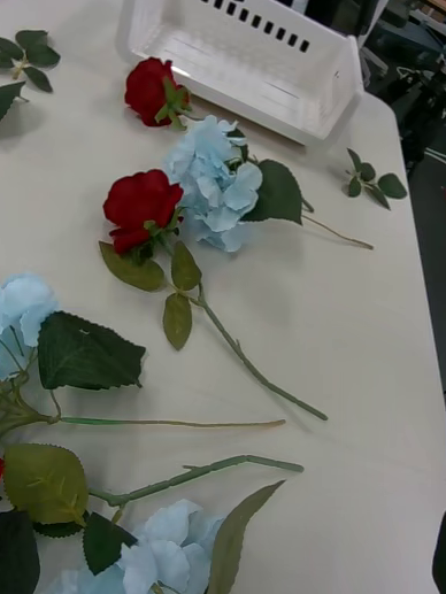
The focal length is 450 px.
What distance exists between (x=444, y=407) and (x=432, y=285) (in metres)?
1.680

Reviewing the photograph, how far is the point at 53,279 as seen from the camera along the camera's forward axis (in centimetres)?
42.2

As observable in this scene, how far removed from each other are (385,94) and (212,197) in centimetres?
89.9

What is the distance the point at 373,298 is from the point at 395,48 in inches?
162.31

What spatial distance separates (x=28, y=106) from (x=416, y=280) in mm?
565

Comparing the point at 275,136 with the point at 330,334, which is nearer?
the point at 330,334

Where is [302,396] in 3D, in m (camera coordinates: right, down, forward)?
(0.079, 0.099, 0.442)

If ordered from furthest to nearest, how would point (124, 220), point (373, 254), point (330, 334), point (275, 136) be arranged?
point (275, 136)
point (373, 254)
point (330, 334)
point (124, 220)

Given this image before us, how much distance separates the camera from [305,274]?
55.7 centimetres

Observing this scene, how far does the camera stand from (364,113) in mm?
944

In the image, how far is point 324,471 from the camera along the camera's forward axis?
400 millimetres

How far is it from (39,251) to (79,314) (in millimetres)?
80

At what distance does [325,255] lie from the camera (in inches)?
23.45

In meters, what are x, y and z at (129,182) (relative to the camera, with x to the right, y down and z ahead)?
(-0.091, -0.112, 0.442)

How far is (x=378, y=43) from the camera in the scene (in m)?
3.768

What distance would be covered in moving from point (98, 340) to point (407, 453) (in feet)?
1.064

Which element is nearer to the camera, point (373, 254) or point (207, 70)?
point (373, 254)

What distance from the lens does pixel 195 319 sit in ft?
1.487

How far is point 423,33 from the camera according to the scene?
4.139m

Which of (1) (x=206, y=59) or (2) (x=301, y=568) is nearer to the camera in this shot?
(2) (x=301, y=568)

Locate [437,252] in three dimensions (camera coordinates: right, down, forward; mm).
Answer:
(1069, -224, 2209)

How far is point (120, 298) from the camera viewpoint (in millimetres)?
436

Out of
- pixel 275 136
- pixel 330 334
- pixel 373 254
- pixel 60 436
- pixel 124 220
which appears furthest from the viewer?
pixel 275 136
